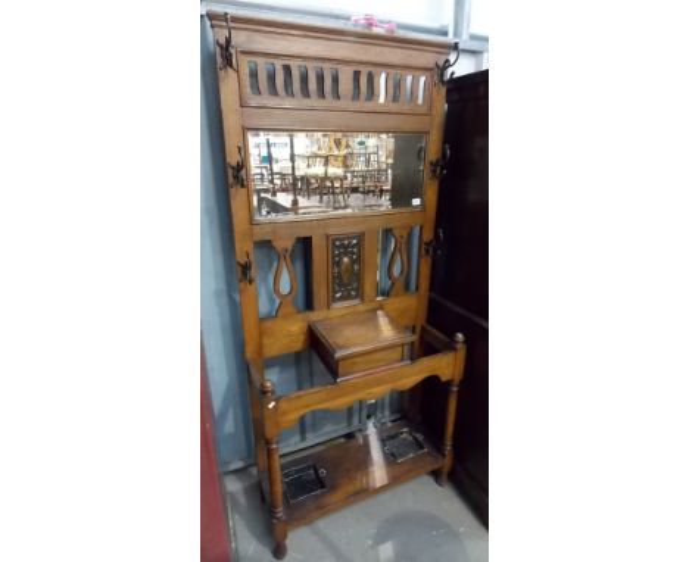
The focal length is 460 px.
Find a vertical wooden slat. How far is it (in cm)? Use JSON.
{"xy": [240, 205], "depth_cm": 153.3}
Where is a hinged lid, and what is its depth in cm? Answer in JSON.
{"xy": [359, 342], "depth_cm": 163.3}
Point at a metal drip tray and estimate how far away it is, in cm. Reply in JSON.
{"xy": [304, 481], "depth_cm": 193.7}
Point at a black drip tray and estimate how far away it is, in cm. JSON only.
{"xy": [404, 445], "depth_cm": 210.6}
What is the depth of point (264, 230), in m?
1.588
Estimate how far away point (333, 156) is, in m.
1.638
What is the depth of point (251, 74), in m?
1.469
